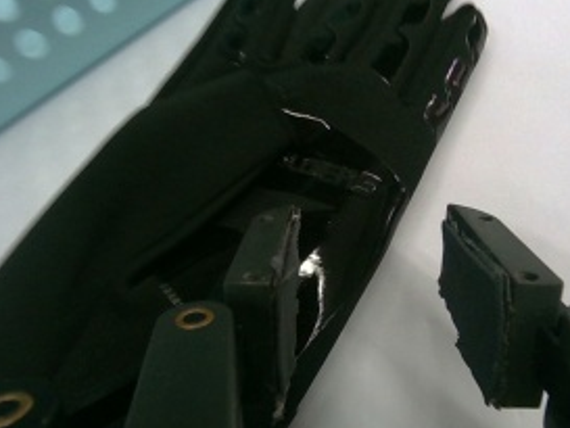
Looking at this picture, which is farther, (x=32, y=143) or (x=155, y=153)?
(x=32, y=143)

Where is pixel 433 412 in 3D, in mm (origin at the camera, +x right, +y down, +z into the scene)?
(36, 48, 106)

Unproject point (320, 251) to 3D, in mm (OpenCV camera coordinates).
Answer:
(8, 8, 100)

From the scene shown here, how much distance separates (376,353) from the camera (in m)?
0.115

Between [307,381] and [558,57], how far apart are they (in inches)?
5.44

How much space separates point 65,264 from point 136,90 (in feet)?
0.304

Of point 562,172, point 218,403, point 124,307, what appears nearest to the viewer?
point 218,403

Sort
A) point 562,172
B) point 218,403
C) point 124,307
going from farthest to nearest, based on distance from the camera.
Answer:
point 562,172 → point 124,307 → point 218,403

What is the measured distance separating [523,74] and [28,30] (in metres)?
0.170

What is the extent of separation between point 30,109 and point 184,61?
0.201 ft

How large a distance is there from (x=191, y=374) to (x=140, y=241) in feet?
0.175

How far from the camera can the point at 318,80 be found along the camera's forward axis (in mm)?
128

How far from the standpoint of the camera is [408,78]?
143 mm

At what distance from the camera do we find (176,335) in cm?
6.6

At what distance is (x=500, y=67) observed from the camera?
153 millimetres

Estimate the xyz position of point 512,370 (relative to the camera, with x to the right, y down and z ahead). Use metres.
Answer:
(0.037, 0.025, 0.070)

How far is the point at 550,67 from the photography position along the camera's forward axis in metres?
0.149

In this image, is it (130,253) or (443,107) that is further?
(443,107)

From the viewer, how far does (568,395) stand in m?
0.062

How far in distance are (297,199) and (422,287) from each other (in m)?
0.043

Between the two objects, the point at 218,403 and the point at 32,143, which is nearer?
the point at 218,403

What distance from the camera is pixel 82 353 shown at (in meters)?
0.097

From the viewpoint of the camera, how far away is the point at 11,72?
6.57 inches
